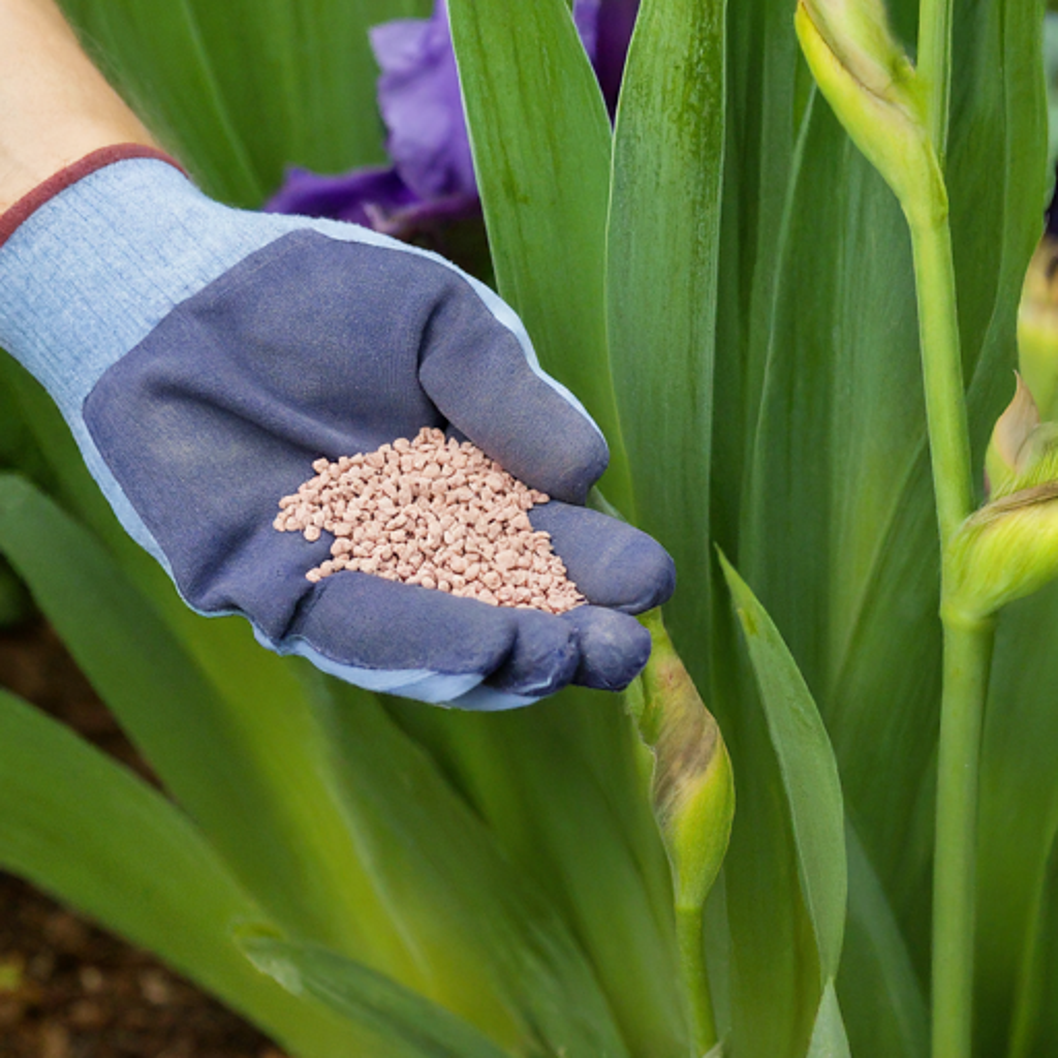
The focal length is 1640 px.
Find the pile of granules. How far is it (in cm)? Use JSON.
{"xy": [430, 525], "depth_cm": 48.5}
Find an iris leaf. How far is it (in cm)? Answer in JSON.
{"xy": [800, 771], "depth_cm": 42.8}
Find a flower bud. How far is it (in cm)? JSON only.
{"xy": [685, 769], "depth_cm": 42.6}
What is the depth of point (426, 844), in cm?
58.3
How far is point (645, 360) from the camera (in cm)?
49.6
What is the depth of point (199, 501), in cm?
48.6
